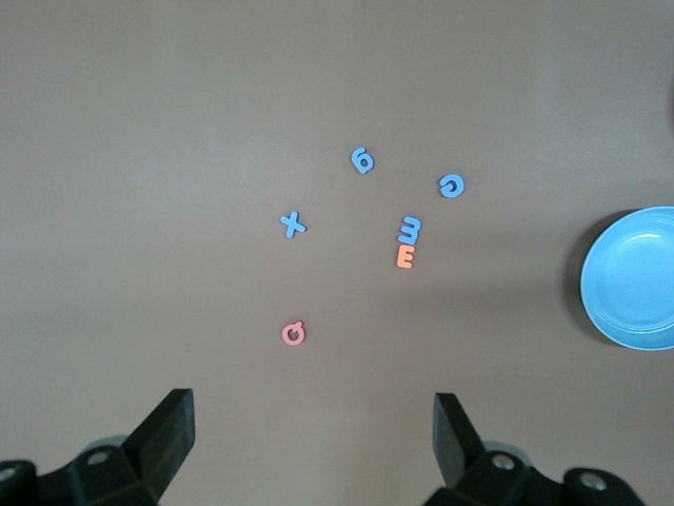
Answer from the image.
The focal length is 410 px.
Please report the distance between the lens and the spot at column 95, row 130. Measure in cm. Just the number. 59.2
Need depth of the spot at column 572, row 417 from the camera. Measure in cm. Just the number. 60.5
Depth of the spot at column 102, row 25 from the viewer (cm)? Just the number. 57.0
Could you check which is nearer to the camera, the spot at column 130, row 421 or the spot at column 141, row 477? spot at column 141, row 477
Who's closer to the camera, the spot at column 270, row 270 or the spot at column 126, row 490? spot at column 126, row 490
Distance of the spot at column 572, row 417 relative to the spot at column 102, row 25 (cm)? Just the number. 88.7
